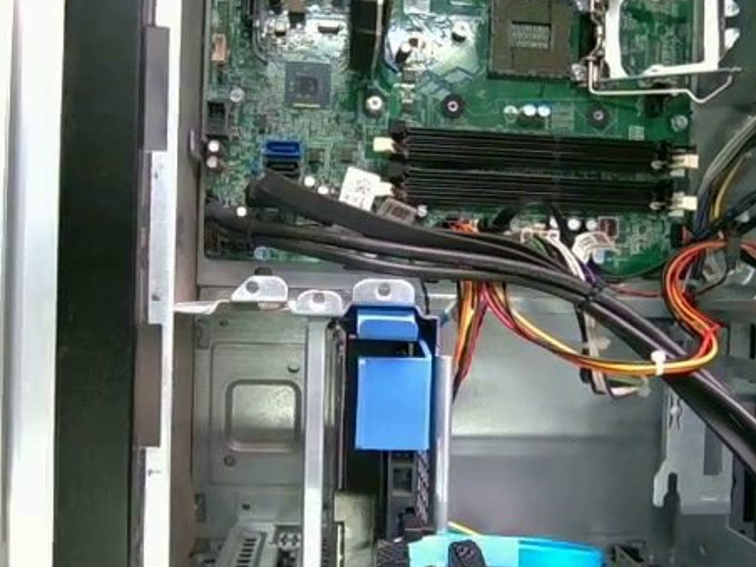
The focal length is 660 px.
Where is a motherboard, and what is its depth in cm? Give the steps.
Pixel: (400, 45)
Endpoints: (204, 86), (668, 86)
Span in the image = 668 - 204 = 464 px
Actual span ~ 23.0 cm
Distance from the camera = focal length * actual span / span in the image = 660 * 23.0 / 464 = 32.7 cm
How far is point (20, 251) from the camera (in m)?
0.327
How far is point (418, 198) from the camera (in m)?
0.321
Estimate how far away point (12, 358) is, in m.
0.328
